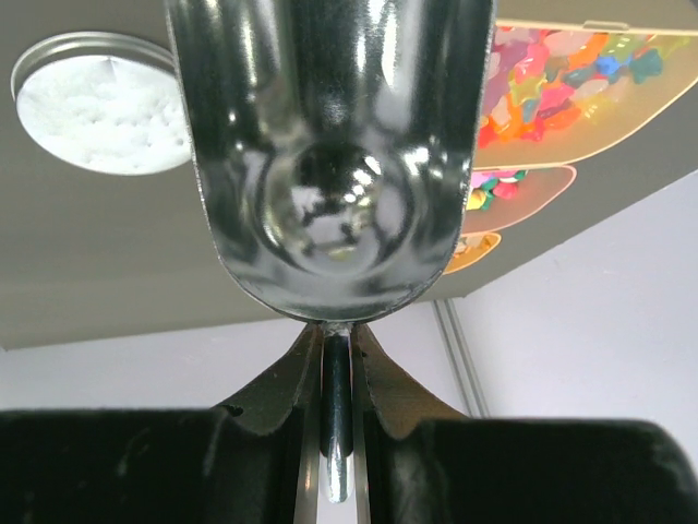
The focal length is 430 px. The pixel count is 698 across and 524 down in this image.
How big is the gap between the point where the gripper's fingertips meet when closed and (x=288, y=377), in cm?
6.0

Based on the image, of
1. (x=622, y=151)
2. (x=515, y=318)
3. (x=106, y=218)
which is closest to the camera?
(x=106, y=218)

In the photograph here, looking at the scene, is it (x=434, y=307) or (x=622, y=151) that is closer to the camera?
(x=622, y=151)

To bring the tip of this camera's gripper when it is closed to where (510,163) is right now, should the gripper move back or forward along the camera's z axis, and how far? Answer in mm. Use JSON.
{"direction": "forward", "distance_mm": 123}

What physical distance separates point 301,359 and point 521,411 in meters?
0.725

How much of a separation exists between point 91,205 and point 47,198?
0.97 inches

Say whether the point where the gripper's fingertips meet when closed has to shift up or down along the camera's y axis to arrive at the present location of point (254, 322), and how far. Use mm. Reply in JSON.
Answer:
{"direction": "down", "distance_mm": 70}

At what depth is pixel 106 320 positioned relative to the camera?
482 mm

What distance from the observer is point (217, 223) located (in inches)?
4.01

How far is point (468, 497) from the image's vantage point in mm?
30

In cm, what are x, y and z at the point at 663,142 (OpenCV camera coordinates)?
(29.4, -11.5, 39.5)

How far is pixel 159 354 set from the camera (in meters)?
0.610

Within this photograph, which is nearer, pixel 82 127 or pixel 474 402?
pixel 82 127

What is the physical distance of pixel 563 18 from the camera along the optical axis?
17.3 cm

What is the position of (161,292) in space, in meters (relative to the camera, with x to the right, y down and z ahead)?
(-0.194, 0.027, 0.442)

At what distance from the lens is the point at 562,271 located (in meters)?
0.639

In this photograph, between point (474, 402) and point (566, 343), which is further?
point (474, 402)

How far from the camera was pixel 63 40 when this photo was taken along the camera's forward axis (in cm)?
17.0

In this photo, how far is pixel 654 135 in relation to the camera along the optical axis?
376 millimetres

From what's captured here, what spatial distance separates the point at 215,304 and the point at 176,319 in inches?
2.43

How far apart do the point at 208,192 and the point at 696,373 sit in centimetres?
60.8

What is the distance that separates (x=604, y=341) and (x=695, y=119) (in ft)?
1.071

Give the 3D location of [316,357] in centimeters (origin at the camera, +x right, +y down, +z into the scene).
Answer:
(-0.8, 2.2, 10.3)

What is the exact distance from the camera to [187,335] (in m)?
0.628

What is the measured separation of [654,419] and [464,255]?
0.347 meters

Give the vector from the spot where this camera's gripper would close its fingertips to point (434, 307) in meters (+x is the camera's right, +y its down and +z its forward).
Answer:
(0.174, 0.062, 0.702)

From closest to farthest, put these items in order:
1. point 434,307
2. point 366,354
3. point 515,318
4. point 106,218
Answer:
point 366,354
point 106,218
point 515,318
point 434,307
